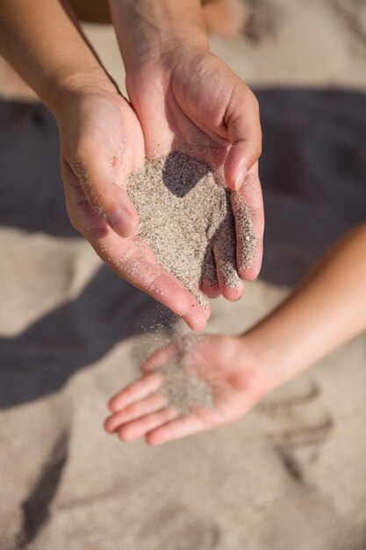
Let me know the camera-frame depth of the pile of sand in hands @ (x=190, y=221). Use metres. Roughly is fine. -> 0.59 metres
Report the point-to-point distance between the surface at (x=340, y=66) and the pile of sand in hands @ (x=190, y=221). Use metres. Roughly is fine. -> 0.36 metres
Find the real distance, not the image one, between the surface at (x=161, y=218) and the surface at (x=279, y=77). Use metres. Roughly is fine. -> 0.33 metres
